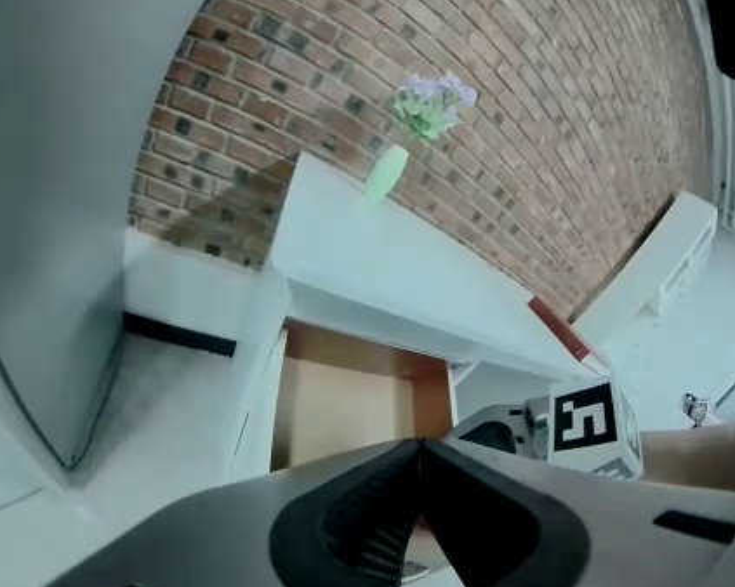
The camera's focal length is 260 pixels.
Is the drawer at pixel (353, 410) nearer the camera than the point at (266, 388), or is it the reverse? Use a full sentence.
Looking at the drawer at pixel (353, 410) and the point at (266, 388), the camera sits closer to the point at (266, 388).
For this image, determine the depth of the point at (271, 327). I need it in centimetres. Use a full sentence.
The z-distance from the camera to the point at (271, 327) is 29.7 cm.
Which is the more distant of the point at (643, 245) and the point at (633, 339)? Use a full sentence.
Given the point at (643, 245) and the point at (633, 339), the farther one from the lens is the point at (633, 339).
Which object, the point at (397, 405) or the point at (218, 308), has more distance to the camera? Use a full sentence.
Between the point at (397, 405) and the point at (218, 308), the one lying at greater depth is the point at (218, 308).
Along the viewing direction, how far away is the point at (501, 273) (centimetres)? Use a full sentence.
From the look of it, the point at (501, 273) is 101.7 cm from the camera.
